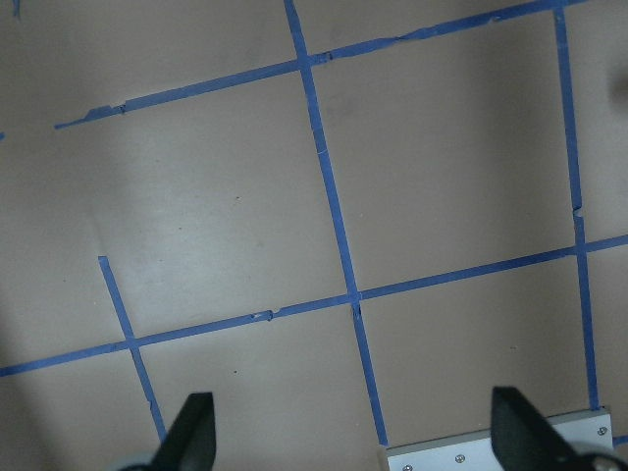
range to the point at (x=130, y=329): 492 mm
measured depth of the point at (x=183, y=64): 427 mm
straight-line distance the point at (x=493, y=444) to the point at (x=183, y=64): 404 mm
